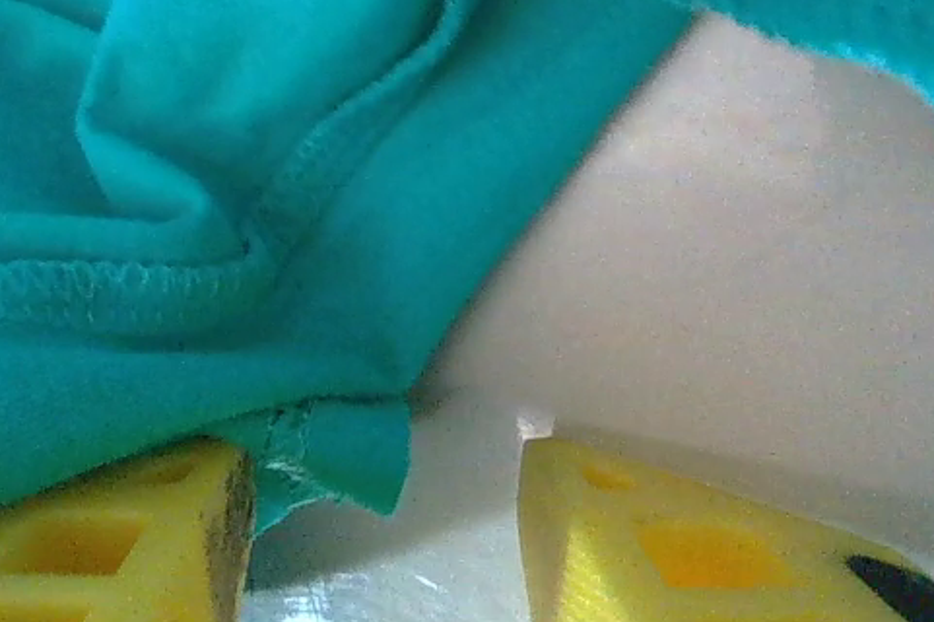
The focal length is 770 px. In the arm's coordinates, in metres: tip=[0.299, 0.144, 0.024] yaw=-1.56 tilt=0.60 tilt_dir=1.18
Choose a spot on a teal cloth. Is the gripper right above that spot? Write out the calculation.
Teal cloth: pixel (189, 53)
Going straight down, the gripper lands at: (387, 471)
Error right in the image ≈ -0.024 m
Error up in the image ≈ 0.049 m
Image right, in the arm's axes = (cos(yaw), sin(yaw)) = (cos(-1.56), sin(-1.56)) = (0.011, -1.000)
Image up, in the arm's axes = (-sin(yaw), cos(yaw)) = (1.000, 0.011)
Move = error right * image right + error up * image up = -0.024 * (0.011, -1.000) + 0.049 * (1.000, 0.011) = (0.049, 0.025) m
New position = tip + move = (0.299, 0.144) + (0.049, 0.025) = (0.348, 0.169) m
Distance to move = sqrt(0.049^2 + 0.025^2) = 0.055 m
Lined up (within 0.02 m)? 0.055 >= 0.02, so no
